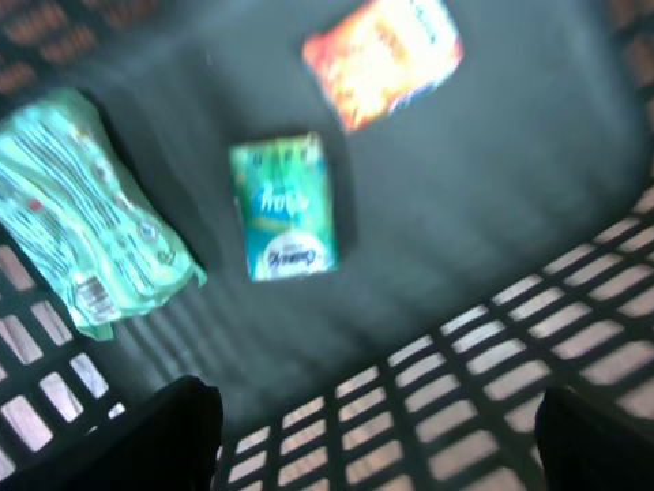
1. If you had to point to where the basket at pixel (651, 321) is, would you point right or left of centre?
right
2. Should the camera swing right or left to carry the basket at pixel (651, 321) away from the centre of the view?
left
